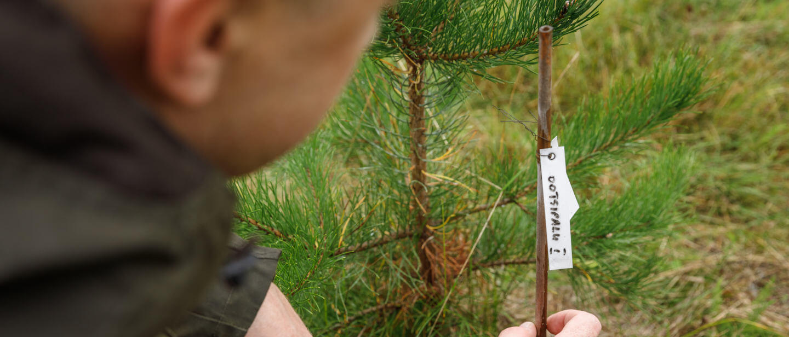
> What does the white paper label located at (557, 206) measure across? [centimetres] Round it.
~2 cm.
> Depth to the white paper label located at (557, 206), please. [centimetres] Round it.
~45 cm.
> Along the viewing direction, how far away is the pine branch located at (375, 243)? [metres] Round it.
~0.60 m.
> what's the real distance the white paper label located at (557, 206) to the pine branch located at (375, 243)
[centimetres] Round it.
~19 cm.
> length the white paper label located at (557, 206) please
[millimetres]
~73 mm.
